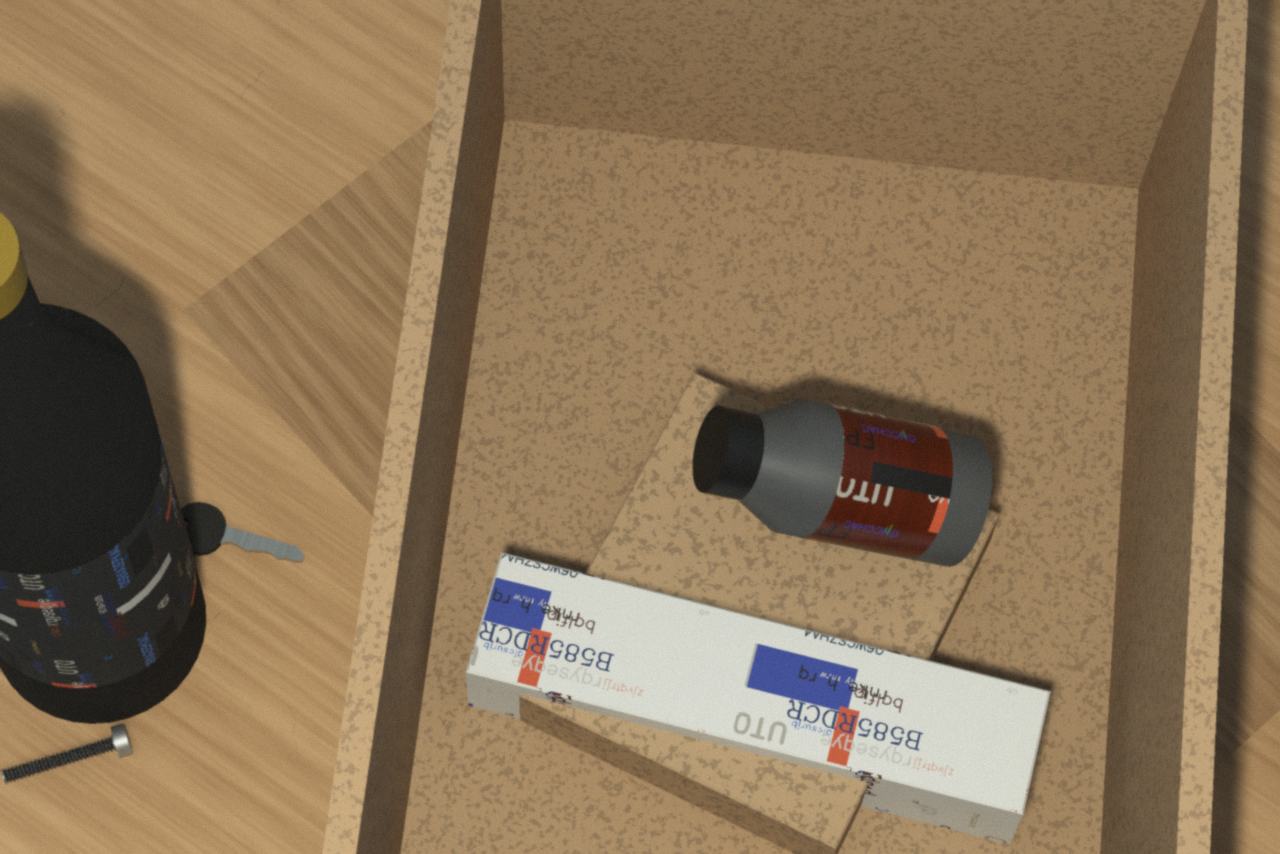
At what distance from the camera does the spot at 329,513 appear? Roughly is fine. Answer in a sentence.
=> Seen from the camera, the spot at 329,513 lies at a depth of 1.2m.
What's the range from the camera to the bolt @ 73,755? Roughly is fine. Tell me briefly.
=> Measured from the camera, the bolt @ 73,755 is 1.2m away.
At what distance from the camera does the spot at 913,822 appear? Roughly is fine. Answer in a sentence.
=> Judging by eye, the spot at 913,822 is 1.2m from the camera.
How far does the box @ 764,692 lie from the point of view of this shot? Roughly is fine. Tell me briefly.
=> The box @ 764,692 lies at roughly 1.1m from the camera.
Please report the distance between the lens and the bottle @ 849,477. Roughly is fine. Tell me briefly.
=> The distance from the camera to the bottle @ 849,477 is 1.1m.
